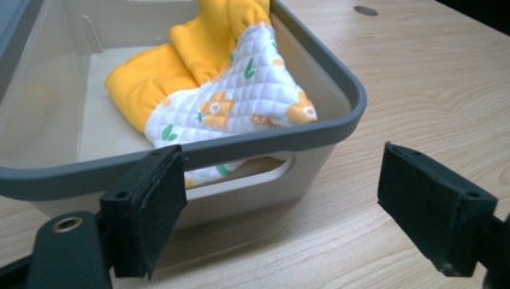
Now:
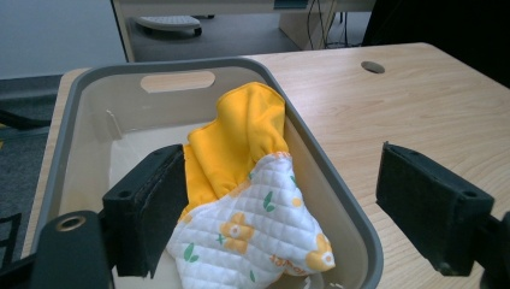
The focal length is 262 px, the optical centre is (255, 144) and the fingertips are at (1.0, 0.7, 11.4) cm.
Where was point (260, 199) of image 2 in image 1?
[241, 72]
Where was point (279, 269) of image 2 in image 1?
[259, 128]
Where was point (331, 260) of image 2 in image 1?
[313, 113]
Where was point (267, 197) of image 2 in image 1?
[248, 66]
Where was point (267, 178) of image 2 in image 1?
[248, 49]
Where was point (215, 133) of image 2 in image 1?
[197, 29]
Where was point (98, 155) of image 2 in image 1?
[75, 64]
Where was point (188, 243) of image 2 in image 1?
[166, 125]
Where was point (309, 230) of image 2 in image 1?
[290, 86]
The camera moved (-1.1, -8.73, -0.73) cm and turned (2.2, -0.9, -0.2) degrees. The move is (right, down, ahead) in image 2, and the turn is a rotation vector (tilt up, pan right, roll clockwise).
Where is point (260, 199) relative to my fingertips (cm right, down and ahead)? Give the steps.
Match in image 1: (241, 72)
Lens distortion: small
Corrected for the turn = (241, 72) rotated by (-2.2, 0.9, 0.2) degrees = (245, 83)
Parallax in y = 83 - 199 = -116 px
Pixels from centre = 83 - 144 = -61 px
Depth = (focal length · move down - pixels from centre · move ahead) / parallax = (262 · (-8.73) - (-61) · (-0.73)) / (-116) = (-2287.26 - 44.53) / (-116) = -2331.79 / (-116) = 20.1 cm
Right of the camera = (x - centre x) · depth / focal length = (260 - 255) · 20.1 / 262 = 0.4 cm
Down from the camera = (y - centre y) · depth / focal length = (199 - 144) · 20.1 / 262 = 4.2 cm
Offset = (right, down, depth) - fingertips = (0.4, 4.2, 20.1) - (1.0, 0.7, 11.4) = (-0.6, 3.5, 8.7) cm
If I closed now, would that point be between the fingertips? no
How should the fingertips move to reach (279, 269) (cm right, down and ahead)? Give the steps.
Match in image 1: (259, 128)
Lens distortion: small
Corrected for the turn = (259, 128) rotated by (-2.2, 0.9, 0.2) degrees = (263, 138)
Parallax in y = 138 - 269 = -131 px
Pixels from centre = 138 - 144 = -6 px
Depth = (focal length · move down - pixels from centre · move ahead) / parallax = (262 · (-8.73) - (-6) · (-0.73)) / (-131) = (-2287.26 - 4.38) / (-131) = -2291.64 / (-131) = 17.5 cm
Right of the camera = (x - centre x) · depth / focal length = (279 - 255) · 17.5 / 262 = 1.6 cm
Down from the camera = (y - centre y) · depth / focal length = (269 - 144) · 17.5 / 262 = 8.3 cm
Offset = (right, down, depth) - fingertips = (1.6, 8.3, 17.5) - (1.0, 0.7, 11.4) = (0.6, 7.6, 6.1) cm
If I closed now, would that point be between the fingertips? no
